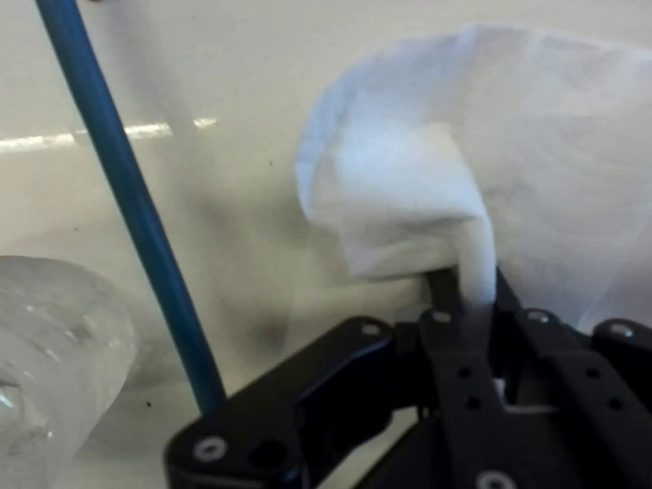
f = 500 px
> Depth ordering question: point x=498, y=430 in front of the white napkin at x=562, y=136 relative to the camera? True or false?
true
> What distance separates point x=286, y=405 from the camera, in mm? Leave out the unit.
95
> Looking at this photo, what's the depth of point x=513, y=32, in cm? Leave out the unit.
14
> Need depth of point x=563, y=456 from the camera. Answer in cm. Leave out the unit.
8
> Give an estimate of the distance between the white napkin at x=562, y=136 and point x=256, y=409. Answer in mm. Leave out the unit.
119
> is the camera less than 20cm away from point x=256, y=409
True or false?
true
